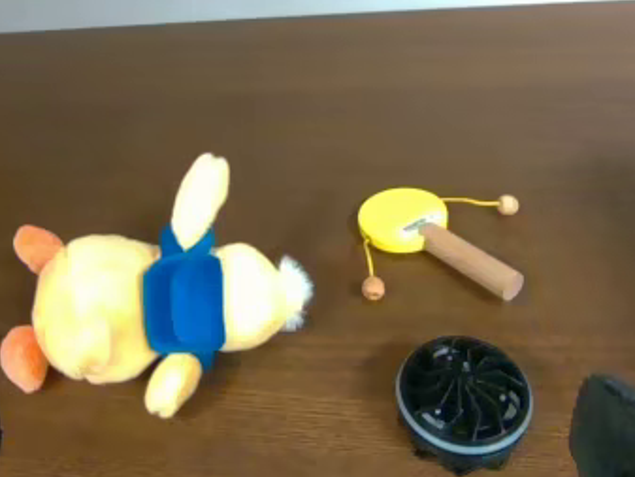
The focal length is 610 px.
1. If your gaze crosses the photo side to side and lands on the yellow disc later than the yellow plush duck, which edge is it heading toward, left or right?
Right
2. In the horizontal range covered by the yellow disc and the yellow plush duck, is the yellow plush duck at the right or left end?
Left
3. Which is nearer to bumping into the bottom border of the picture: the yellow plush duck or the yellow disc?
The yellow plush duck
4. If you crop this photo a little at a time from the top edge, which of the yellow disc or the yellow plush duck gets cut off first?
The yellow disc
